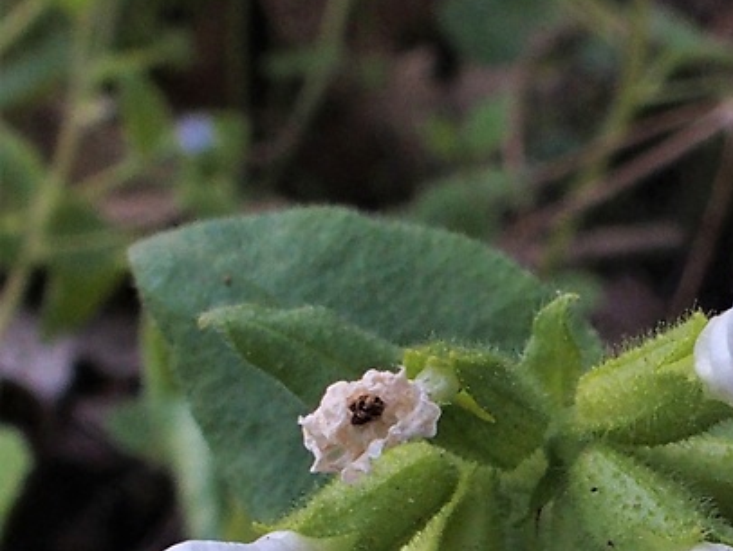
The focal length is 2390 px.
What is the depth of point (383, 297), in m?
0.13
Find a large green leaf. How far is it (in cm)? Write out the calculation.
Pixel: (329, 284)
Endpoints: (174, 360), (506, 259)
Span in the image = √((506 − 174)² + (360 − 259)²) = 347 px
True span ≈ 1.8 cm
Depth = focal length × true span / span in the image = 2390 × 1.8 / 347 = 12.4 cm
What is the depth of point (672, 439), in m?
0.11
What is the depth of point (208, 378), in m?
0.13
